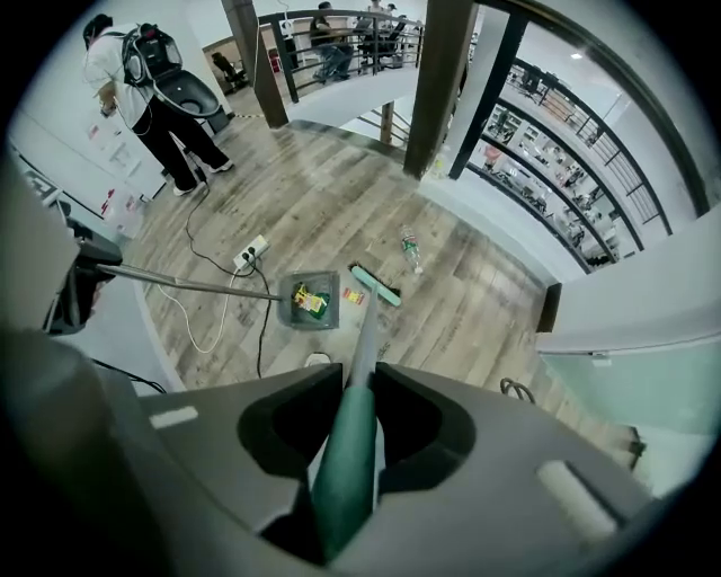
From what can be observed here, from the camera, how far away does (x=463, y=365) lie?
0.67 meters

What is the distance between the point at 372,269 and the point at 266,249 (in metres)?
0.58

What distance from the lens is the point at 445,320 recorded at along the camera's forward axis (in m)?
0.73

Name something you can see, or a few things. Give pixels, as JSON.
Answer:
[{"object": "green broom handle", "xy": [363, 339]}]

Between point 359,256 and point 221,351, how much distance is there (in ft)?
2.89

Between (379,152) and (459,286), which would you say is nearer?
(459,286)

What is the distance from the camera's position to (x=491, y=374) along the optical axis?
0.65 m

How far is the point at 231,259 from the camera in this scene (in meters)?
0.85

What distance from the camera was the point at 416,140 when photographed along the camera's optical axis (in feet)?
2.39

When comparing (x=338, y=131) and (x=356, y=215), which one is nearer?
(x=356, y=215)

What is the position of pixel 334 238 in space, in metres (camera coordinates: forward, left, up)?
(0.856, 0.142, 0.229)

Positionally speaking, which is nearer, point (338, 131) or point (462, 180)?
point (462, 180)

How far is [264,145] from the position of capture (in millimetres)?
1154

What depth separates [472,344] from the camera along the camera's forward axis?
69.3cm

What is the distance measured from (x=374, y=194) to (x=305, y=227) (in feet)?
1.44

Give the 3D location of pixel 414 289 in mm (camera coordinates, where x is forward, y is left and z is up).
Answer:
(773, -243, -29)

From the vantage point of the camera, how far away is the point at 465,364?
67.0 centimetres

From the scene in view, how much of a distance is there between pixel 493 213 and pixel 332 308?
1.00 m
